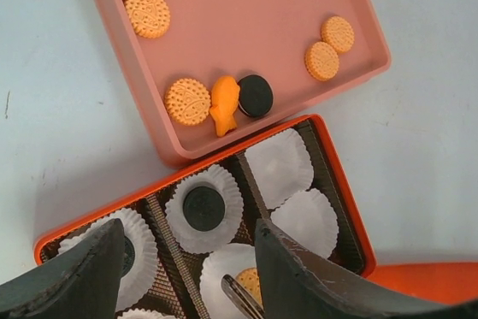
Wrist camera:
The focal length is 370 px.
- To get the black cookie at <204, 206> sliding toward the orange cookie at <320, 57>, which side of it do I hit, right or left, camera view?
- Left
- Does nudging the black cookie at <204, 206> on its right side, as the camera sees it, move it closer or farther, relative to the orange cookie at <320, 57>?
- Farther
